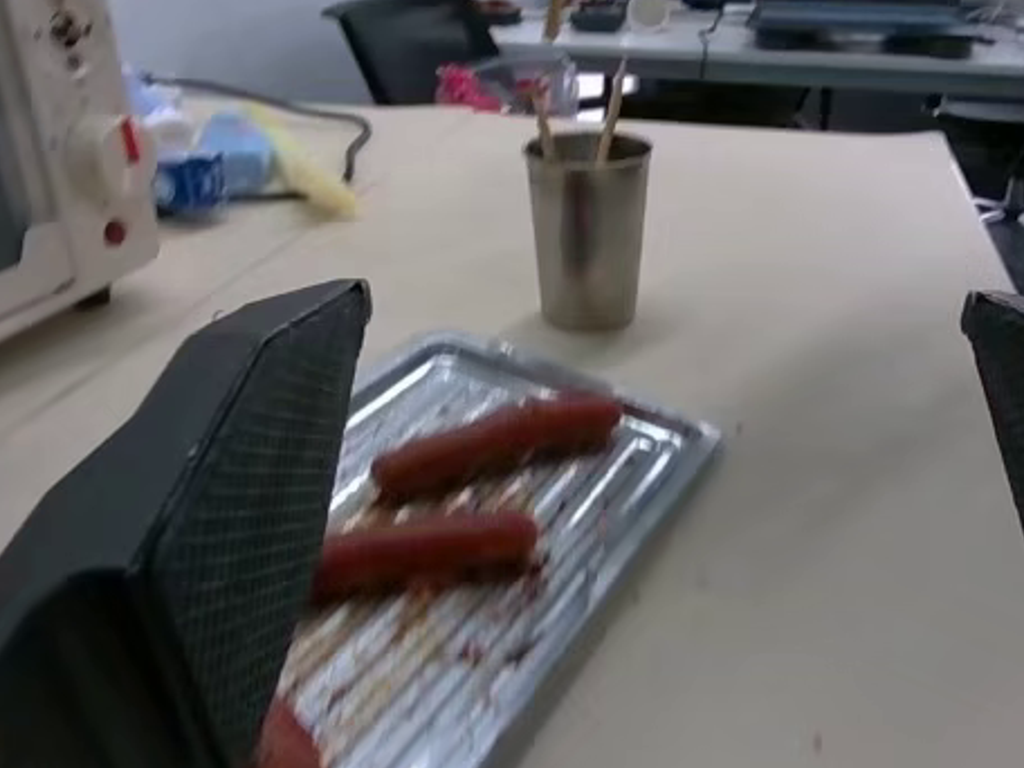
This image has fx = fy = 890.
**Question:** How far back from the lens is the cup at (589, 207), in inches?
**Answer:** approx. 15.8 in

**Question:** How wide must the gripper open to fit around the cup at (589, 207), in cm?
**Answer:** approx. 5.1 cm

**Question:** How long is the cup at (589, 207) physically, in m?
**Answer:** approx. 0.099 m

